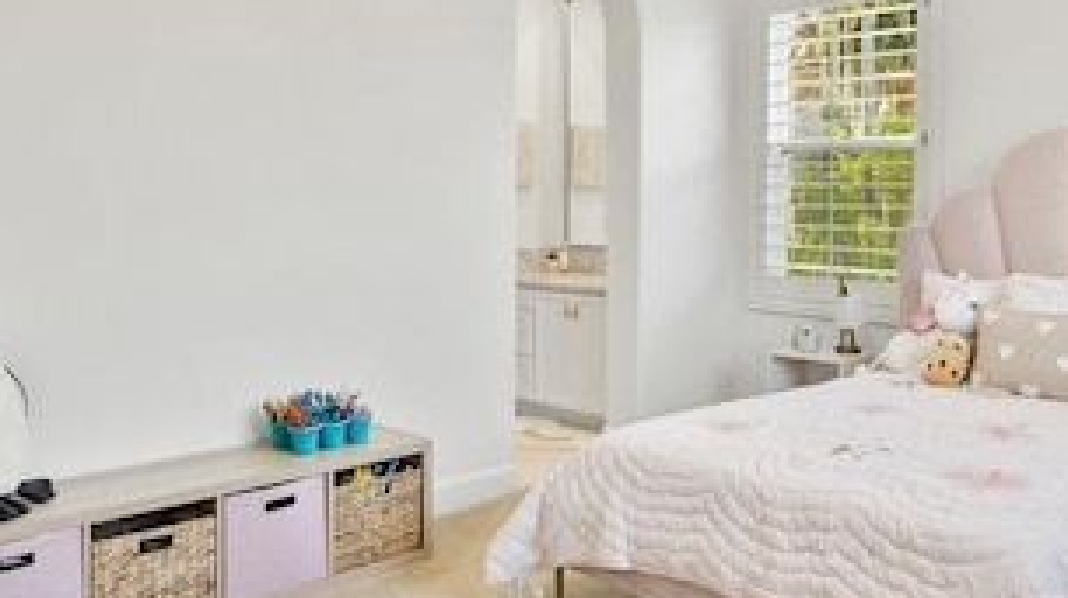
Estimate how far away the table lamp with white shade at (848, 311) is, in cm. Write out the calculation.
Opposite edges: (841, 274), (848, 358)
Actual size ≈ 38.5 cm
Apparent size = sqrt((848 - 841)^2 + (358 - 274)^2) = 84 px
Focal length ≈ 1060 px
Distance = focal length * actual size / apparent size = 1060 * 38.5 / 84 = 485.8 cm
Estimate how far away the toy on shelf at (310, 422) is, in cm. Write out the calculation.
Opposite edges: (265, 427), (371, 412)
Actual size ≈ 37.0 cm
Apparent size = sqrt((371 - 265)^2 + (427 - 412)^2) = 107 px
Distance = focal length * actual size / apparent size = 1060 * 37.0 / 107 = 366.5 cm
